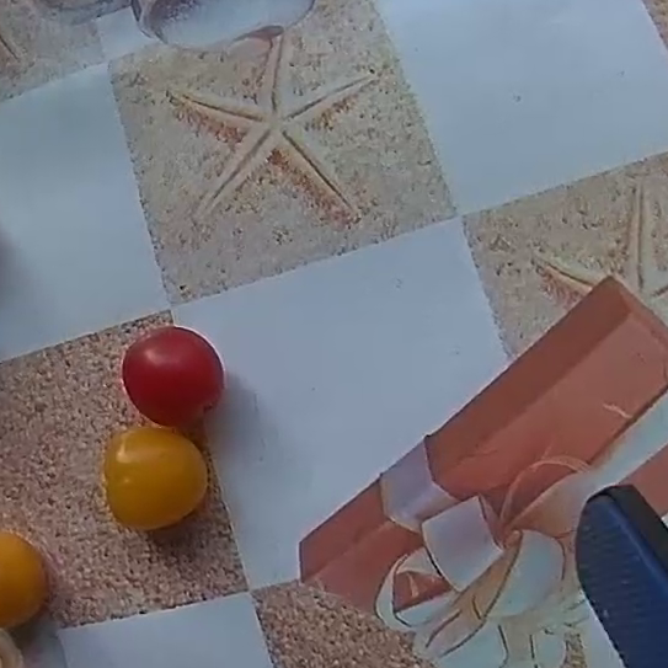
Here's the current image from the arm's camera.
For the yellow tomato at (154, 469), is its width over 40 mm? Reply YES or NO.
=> NO
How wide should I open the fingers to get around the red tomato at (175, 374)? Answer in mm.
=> Approximately 20 mm
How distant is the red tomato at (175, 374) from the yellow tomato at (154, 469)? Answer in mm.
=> Approximately 19 mm
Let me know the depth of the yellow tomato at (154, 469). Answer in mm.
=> Approximately 143 mm
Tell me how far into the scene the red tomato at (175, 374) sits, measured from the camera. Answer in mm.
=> Approximately 147 mm
